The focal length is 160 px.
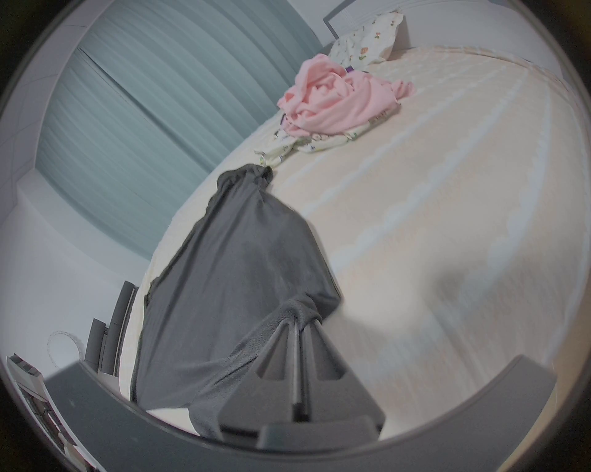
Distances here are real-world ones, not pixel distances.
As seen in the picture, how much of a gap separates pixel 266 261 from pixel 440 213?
0.520 feet

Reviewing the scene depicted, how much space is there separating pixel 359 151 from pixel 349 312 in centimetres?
19.3

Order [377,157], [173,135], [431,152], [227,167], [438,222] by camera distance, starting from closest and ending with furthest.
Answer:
[438,222]
[431,152]
[377,157]
[227,167]
[173,135]

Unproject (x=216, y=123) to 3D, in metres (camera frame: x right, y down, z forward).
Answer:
(-0.704, -1.009, 1.158)

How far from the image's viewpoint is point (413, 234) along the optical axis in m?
0.099

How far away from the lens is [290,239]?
0.511 feet

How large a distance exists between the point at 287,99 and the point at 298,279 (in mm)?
363

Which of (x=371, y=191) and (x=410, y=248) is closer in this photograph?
(x=410, y=248)

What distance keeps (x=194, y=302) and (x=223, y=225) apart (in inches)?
5.75

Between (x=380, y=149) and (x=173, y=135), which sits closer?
(x=380, y=149)

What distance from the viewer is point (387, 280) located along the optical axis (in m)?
0.095

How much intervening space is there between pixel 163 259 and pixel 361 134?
838 millimetres

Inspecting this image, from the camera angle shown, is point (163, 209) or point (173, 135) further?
point (163, 209)

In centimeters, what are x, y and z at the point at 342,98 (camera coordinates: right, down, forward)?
(6.7, -19.6, 17.8)

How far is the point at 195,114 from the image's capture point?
103.8 cm

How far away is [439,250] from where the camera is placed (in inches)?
3.22

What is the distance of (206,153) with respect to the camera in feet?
4.263

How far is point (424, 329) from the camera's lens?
0.218ft

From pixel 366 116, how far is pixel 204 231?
37.6 cm

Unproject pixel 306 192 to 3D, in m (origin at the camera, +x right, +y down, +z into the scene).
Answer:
(0.014, -0.056, 0.201)

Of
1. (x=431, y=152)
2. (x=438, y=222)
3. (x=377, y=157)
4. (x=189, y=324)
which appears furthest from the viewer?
(x=189, y=324)

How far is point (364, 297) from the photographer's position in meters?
0.098

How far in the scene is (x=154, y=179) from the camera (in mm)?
1260
